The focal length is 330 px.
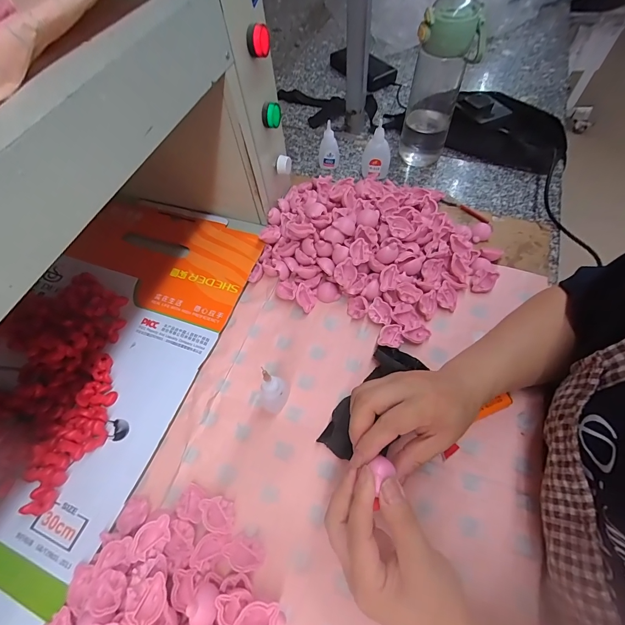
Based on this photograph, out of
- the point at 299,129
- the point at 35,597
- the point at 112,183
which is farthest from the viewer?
the point at 299,129

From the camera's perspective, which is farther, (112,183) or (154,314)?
(154,314)

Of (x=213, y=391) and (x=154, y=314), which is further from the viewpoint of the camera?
(x=154, y=314)

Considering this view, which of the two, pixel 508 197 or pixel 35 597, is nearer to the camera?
pixel 35 597

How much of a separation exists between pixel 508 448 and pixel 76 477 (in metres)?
0.439

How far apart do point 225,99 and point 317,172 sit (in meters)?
0.257

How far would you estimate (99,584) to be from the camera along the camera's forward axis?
272mm

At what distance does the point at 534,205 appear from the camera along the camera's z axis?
1.640ft

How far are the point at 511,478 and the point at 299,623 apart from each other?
23.2 centimetres

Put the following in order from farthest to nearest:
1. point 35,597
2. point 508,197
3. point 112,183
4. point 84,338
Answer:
point 508,197 > point 84,338 > point 35,597 > point 112,183

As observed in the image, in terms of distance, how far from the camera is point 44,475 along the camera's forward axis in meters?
0.334

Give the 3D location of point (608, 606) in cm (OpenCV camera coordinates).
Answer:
(18.3, 18.2, 20.7)

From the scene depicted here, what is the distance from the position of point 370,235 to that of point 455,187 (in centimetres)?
21.1

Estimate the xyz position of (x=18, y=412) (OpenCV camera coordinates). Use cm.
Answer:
(-32.1, 11.0, 36.5)

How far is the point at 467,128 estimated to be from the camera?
544 millimetres

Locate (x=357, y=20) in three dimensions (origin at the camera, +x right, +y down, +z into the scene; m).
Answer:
(0.058, -0.378, 0.433)

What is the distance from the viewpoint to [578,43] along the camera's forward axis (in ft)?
3.342

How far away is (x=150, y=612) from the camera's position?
0.260 meters

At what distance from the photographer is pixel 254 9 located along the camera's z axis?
331mm

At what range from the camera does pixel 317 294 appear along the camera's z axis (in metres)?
0.442

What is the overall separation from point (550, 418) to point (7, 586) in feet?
1.630

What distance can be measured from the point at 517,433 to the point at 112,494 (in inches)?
16.25

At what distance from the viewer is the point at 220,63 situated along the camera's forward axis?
0.306 metres
